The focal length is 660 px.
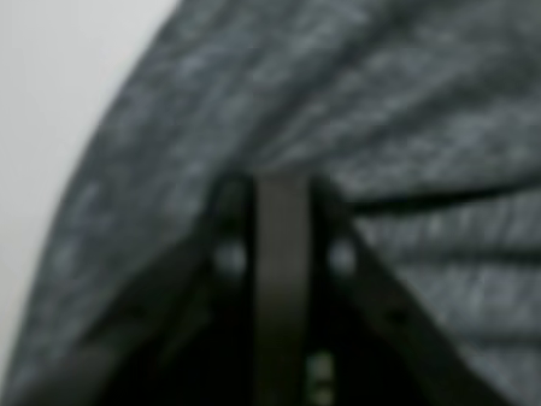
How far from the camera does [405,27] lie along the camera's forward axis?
0.365 ft

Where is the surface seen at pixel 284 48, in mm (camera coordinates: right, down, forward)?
(2, -25, 108)

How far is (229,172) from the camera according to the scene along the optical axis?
0.11 m

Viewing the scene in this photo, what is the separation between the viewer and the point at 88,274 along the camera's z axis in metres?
0.11

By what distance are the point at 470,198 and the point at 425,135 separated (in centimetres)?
1.3

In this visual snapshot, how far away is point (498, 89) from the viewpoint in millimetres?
114

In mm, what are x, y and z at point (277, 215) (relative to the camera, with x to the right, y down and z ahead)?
(1, 2, 100)

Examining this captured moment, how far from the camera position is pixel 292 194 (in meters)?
0.10

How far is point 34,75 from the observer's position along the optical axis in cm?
10.8

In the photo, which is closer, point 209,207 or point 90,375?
point 90,375

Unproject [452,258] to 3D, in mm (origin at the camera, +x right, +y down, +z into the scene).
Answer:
(31, 10, 113)

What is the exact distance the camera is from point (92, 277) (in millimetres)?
106

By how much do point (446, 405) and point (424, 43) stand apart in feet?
0.21

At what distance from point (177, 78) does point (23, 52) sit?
0.083ft

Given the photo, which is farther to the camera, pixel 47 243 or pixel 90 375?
pixel 47 243

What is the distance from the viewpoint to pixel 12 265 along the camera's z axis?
10.7 cm

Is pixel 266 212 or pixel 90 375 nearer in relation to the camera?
pixel 90 375

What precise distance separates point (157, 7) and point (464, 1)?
0.167ft

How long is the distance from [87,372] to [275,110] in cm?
5.4

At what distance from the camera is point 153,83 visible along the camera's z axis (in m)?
0.11

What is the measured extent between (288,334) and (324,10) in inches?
2.07
